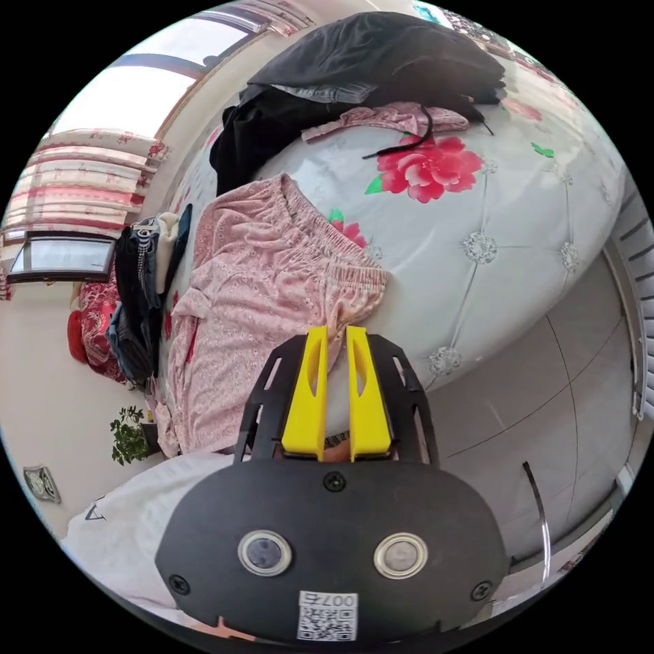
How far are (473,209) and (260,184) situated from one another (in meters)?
0.49

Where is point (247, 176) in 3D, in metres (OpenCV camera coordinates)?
(-0.271, -0.534, 0.479)

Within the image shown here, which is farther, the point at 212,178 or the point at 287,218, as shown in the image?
the point at 212,178

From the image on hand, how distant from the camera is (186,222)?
0.83 m

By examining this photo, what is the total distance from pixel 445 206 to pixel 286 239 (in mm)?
313

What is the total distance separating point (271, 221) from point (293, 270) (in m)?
0.17

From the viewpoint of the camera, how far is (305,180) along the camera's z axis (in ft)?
1.22

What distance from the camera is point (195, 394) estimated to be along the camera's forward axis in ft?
2.28

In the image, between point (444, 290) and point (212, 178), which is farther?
point (212, 178)

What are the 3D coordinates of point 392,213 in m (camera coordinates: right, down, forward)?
(0.109, -0.201, 0.271)

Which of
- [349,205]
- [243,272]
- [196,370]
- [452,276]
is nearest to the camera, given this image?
[452,276]

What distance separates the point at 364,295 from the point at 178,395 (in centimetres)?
116.0

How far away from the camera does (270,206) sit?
40.6 centimetres

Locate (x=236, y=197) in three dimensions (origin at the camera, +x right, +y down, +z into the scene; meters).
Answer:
(-0.260, -0.389, 0.426)

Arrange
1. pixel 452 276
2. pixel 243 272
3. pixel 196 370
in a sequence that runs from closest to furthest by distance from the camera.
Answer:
pixel 452 276 → pixel 243 272 → pixel 196 370

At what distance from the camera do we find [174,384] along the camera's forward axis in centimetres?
93.1

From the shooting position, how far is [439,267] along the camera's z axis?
23.3 centimetres

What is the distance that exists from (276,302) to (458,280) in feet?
1.07

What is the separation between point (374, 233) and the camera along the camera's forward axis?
0.948 feet

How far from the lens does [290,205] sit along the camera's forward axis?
38.1 centimetres

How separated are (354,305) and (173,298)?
3.889 ft

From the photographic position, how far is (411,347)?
25.8 cm

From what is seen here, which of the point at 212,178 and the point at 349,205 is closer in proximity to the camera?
the point at 349,205
